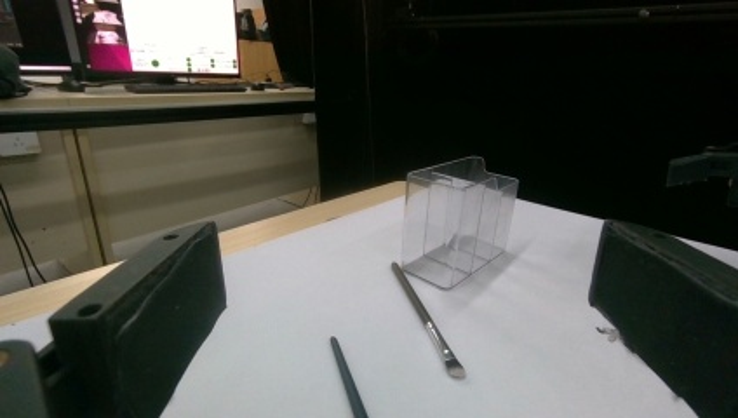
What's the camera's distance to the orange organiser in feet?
I can't see the orange organiser here.

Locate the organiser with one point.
(456,220)

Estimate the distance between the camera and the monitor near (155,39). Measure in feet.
Roughly 5 ft from the viewpoint.

